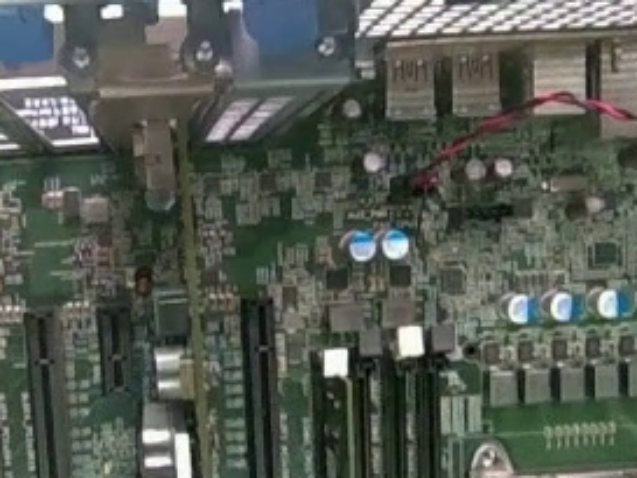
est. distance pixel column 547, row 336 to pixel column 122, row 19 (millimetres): 175
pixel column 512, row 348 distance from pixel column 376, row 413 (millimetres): 44
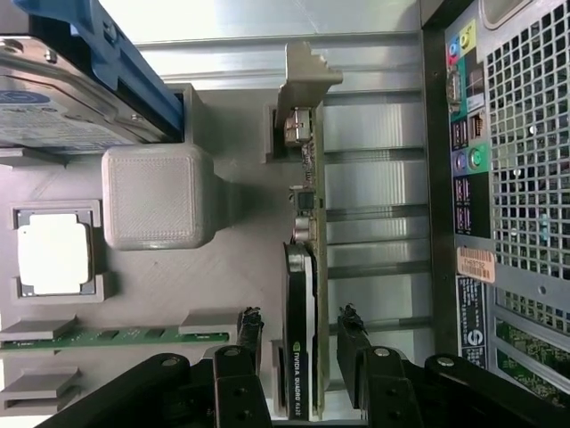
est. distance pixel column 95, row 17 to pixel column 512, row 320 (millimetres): 240
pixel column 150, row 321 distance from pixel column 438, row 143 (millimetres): 223
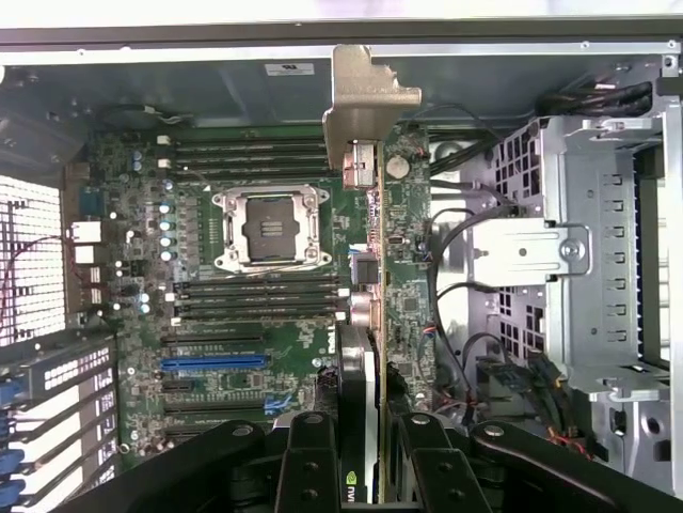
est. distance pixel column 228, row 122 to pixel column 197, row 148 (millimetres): 36
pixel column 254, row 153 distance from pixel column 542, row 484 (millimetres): 341
